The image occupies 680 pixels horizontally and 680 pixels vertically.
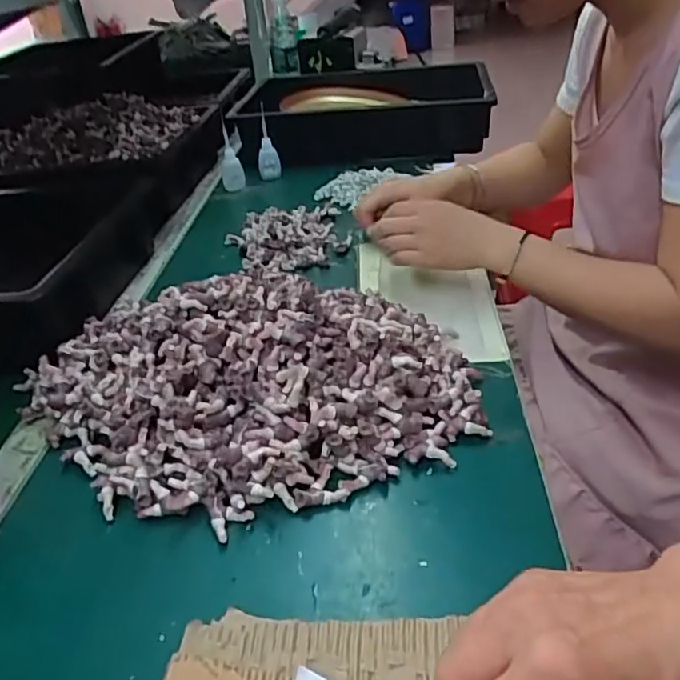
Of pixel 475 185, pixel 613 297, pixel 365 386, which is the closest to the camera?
pixel 365 386

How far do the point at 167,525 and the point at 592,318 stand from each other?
42.4 centimetres

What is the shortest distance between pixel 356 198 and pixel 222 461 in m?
0.56

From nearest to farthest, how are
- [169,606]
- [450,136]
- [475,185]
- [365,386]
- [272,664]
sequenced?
[272,664] → [169,606] → [365,386] → [475,185] → [450,136]

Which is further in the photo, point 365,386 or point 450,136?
point 450,136

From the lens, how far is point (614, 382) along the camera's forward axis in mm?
697

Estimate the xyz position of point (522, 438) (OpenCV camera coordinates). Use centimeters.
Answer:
(14.0, 7.6, 48.7)

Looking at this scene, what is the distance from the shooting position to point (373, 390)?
0.51 metres

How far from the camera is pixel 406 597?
38.4 cm

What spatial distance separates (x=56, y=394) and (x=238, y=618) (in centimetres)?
27.5

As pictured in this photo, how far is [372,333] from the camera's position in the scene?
1.754 ft

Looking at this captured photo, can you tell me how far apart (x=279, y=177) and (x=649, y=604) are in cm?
89.4

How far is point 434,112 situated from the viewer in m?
1.02

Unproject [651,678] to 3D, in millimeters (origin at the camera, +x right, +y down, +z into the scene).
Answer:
(117, 127, 238)

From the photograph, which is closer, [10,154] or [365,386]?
[365,386]

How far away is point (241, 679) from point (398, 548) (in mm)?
127

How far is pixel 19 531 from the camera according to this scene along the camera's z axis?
46.1 centimetres

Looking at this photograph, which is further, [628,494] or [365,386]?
[628,494]

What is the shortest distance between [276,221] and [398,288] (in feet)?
0.72

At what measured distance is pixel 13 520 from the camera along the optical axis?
46.8 centimetres

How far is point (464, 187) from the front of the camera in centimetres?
79.2

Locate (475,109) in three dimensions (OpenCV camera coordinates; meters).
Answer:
(0.218, -0.371, 1.019)

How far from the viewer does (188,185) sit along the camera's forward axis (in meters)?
0.98
